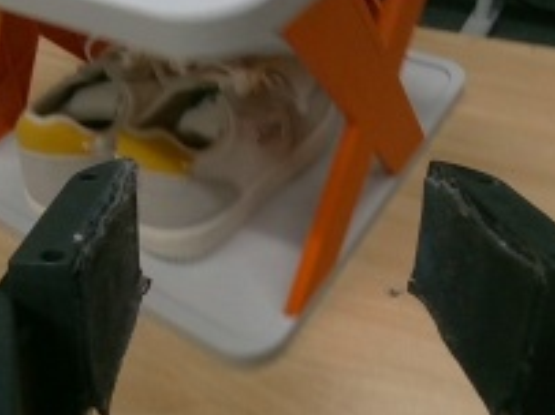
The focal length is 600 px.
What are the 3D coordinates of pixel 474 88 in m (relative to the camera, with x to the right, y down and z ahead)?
(0.129, -0.079, 0.400)

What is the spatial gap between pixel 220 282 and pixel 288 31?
149 millimetres

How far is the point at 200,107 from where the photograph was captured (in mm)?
282

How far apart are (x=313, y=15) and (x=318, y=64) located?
0.019 meters

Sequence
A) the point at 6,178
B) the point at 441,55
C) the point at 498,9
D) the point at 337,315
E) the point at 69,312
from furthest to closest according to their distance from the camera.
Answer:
the point at 498,9 > the point at 441,55 > the point at 6,178 > the point at 337,315 > the point at 69,312

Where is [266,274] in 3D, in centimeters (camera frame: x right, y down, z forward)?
(-0.6, 3.2, 29.2)

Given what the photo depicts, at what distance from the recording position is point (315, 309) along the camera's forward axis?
28.8 cm

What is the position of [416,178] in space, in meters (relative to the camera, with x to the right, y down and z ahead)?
(0.078, -0.017, 0.344)

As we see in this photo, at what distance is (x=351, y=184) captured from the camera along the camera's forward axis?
26.4 cm

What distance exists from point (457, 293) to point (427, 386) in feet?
0.589

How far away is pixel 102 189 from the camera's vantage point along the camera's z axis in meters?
0.091

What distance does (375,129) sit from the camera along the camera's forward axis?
26.7 centimetres

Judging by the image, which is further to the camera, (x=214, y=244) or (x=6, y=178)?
(x=6, y=178)

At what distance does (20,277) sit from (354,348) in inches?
8.62

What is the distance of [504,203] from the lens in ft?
0.297

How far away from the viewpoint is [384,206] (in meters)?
0.329

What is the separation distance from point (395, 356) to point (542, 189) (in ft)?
0.446

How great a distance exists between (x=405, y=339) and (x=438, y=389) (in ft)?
0.084

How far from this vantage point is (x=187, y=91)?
0.940 ft

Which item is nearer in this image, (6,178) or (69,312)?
(69,312)

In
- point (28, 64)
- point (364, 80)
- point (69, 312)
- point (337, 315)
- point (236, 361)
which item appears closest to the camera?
point (69, 312)

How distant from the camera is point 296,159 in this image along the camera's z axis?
33.4 centimetres

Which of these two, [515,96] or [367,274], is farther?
[515,96]
